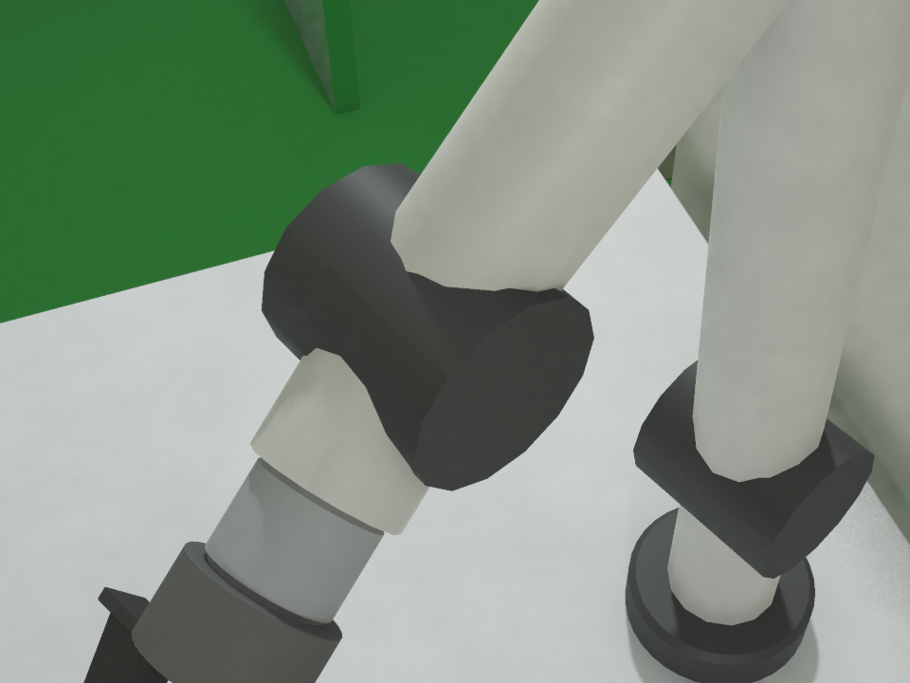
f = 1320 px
Q1. Measure how far the spot at <778, 374> and the spot at <687, 593> are from each other. [inches] Format: JSON
A1. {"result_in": 8.7}

Q2. From this vantage point, how far off is the spot at <626, 595>? [inches] Format: JSON
A2. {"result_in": 31.5}

Q3. How do the spot at <591, 138> and the spot at <0, 248> compare, which is closer to the camera? Format: JSON
A3. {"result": "spot at <591, 138>"}

